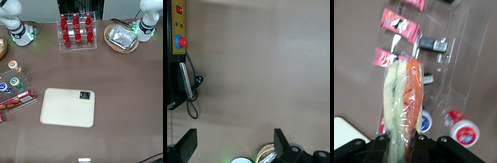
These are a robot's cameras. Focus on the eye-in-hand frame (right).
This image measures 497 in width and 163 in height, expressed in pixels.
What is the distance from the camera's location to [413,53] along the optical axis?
1.536ft

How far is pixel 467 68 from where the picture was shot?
0.49 m

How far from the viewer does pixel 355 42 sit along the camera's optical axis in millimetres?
459

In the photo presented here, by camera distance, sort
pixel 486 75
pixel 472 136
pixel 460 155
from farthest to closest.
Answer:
1. pixel 486 75
2. pixel 472 136
3. pixel 460 155

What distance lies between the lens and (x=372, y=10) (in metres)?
0.44

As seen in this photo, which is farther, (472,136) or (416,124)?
(472,136)

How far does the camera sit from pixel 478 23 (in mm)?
466

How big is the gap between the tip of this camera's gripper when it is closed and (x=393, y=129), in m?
0.03

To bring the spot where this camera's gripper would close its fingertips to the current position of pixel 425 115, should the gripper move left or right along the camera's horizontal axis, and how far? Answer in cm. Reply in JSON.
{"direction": "right", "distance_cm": 3.9}

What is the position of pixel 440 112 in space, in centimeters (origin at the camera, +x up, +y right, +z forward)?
(-11.9, 9.7, 51.0)

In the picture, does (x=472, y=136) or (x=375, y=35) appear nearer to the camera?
(x=472, y=136)

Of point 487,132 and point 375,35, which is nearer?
point 375,35

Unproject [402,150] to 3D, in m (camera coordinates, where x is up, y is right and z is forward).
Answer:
(-0.060, -0.011, 0.113)

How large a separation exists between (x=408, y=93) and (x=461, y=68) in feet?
1.29

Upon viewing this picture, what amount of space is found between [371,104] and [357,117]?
0.08 m

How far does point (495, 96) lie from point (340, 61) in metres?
0.60

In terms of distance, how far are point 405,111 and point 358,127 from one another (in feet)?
1.51

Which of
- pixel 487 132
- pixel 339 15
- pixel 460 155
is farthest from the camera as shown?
pixel 487 132

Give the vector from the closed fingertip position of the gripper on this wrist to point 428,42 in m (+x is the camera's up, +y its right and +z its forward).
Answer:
(0.151, 0.048, 0.175)

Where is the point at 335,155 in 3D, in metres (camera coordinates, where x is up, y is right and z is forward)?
(-0.051, -0.055, 0.086)

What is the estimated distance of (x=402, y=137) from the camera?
118 millimetres

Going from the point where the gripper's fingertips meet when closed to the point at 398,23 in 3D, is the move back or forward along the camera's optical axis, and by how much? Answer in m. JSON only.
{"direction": "forward", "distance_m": 0.235}

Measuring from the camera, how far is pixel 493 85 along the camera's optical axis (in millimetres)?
505

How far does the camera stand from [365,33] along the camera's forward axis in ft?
1.50

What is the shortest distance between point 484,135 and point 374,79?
0.50m

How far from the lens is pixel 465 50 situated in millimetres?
479

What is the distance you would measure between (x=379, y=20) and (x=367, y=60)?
5.84 inches
